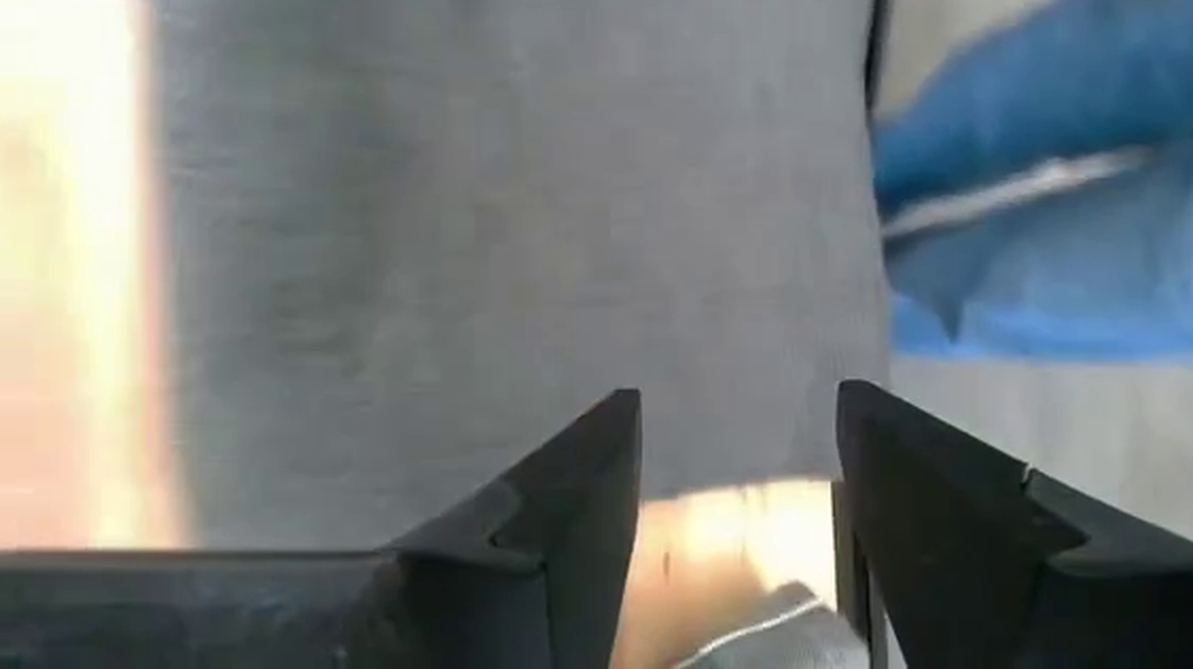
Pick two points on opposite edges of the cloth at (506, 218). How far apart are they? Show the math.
Physical span ≈ 19.2 cm
Opposite edges: (167, 229), (872, 207)
Span in the image = sqrt((872 - 167)^2 + (229 - 207)^2) = 705 px
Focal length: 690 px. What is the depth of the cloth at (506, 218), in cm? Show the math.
Depth = focal length * physical span / span in the image = 690 * 19.2 / 705 = 18.8 cm
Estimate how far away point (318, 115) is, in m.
0.15
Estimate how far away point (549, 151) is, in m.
0.18
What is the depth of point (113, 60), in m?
0.14
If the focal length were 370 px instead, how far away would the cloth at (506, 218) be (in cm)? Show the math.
Depth = focal length * physical span / span in the image = 370 * 19.2 / 705 = 10.1 cm
